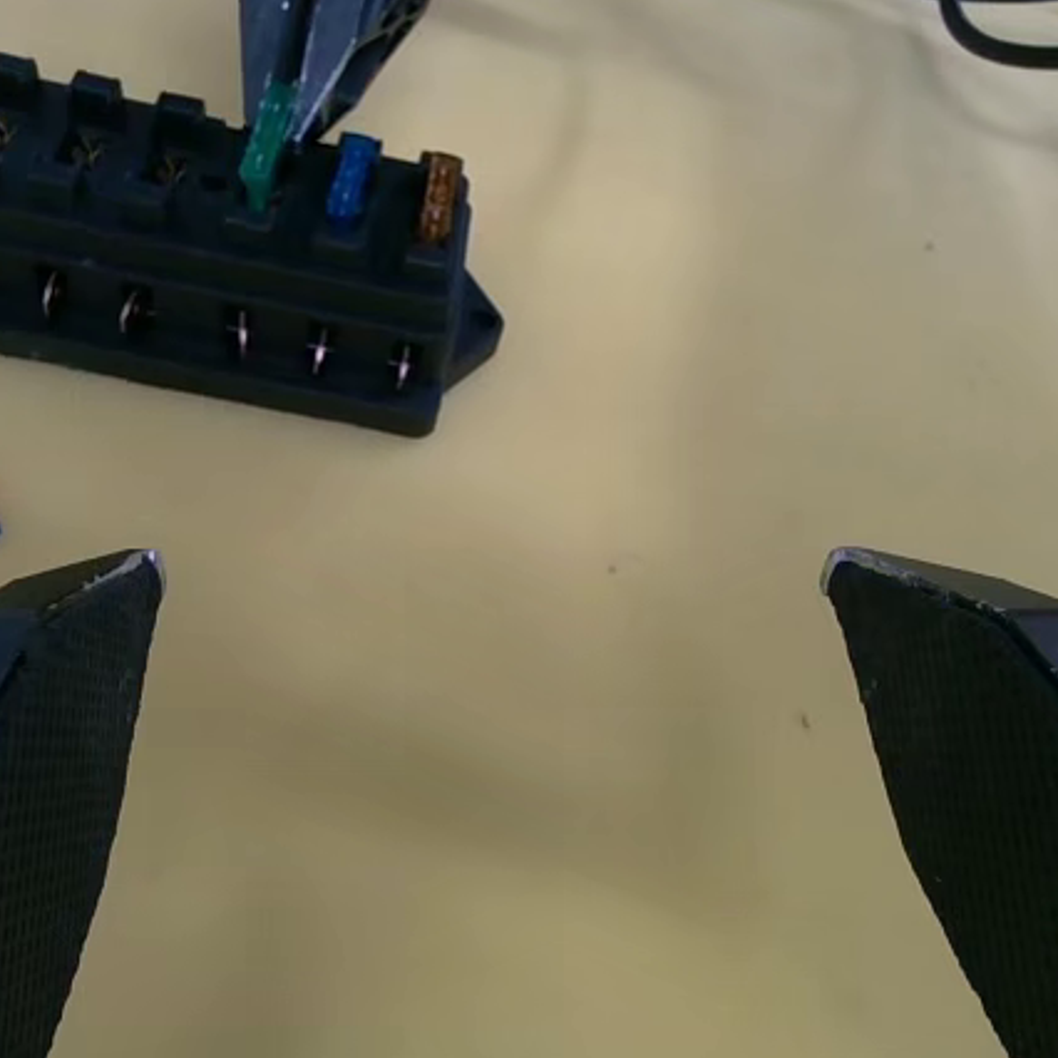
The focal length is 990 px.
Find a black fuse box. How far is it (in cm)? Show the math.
Position in the image: (93, 237)
Edges: (178, 388), (235, 131)
Apparent span = sqrt((235 - 178)**2 + (388 - 131)**2) = 263 px
Actual span ~ 4.8 cm
Depth = focal length * actual span / apparent span = 990 * 4.8 / 263 = 18.1 cm
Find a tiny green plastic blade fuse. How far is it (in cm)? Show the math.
Position in the image: (259, 172)
Edges: (249, 205), (281, 85)
Apparent span = sqrt((281 - 249)**2 + (205 - 85)**2) = 124 px
Actual span ~ 2.1 cm
Depth = focal length * actual span / apparent span = 990 * 2.1 / 124 = 16.8 cm
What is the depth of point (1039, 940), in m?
0.07
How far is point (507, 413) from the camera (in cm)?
19.9
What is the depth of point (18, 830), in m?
0.07
